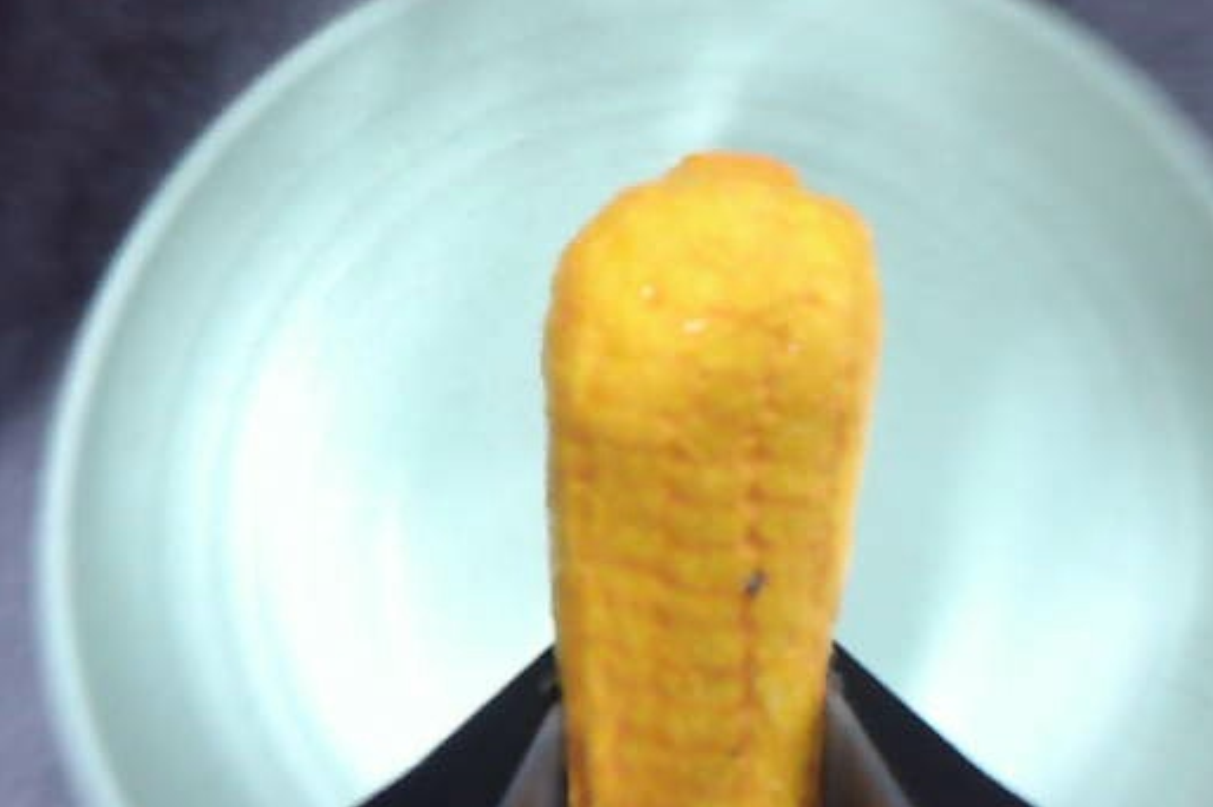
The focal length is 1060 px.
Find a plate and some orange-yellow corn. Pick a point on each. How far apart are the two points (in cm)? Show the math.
Plate: at (293, 574), depth ~ 18.1 cm
Orange-yellow corn: at (713, 317), depth ~ 9.2 cm
Gap in the image plane ~ 7.7 cm
Depth gap = 18.1 - 9.2 = 8.9 cm
Distance = sqrt(gap in the image plane**2 + depth gap**2) = sqrt(7.7**2 + 8.9**2) = 11.8 cm
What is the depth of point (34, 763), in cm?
18.8
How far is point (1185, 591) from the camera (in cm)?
19.1
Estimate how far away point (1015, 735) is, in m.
0.20
